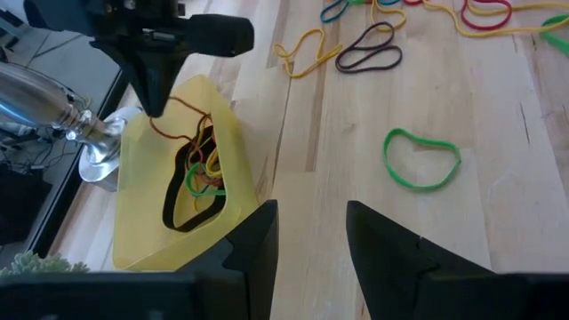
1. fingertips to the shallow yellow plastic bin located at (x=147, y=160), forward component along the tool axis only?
23.4cm
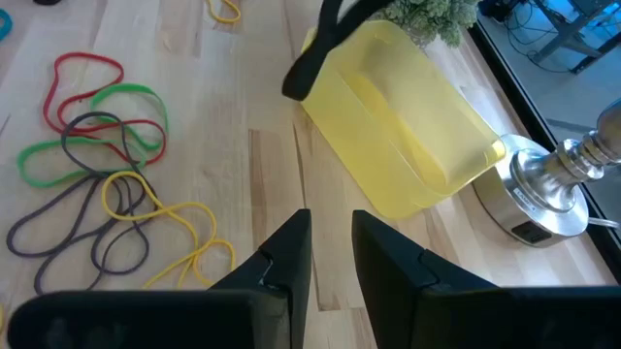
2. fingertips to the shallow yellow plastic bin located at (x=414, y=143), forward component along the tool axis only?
23.8cm
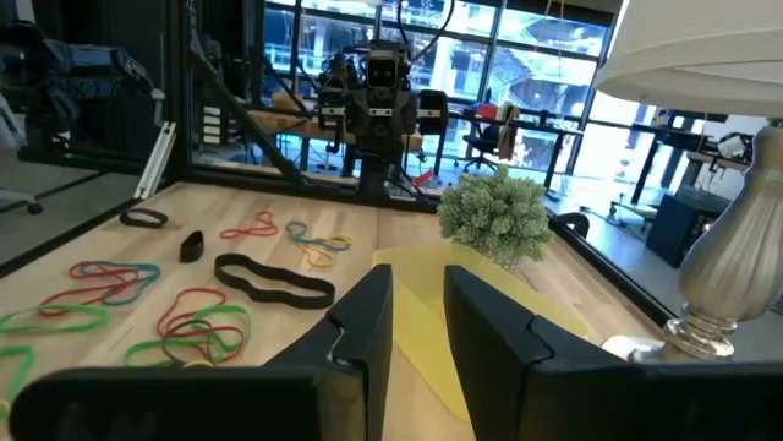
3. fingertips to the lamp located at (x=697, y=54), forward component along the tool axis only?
13.3cm
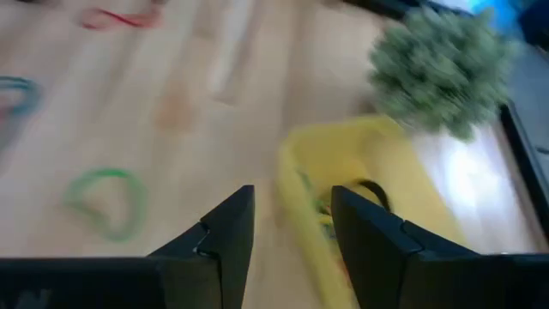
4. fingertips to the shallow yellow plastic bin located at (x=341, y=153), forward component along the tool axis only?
19.6cm
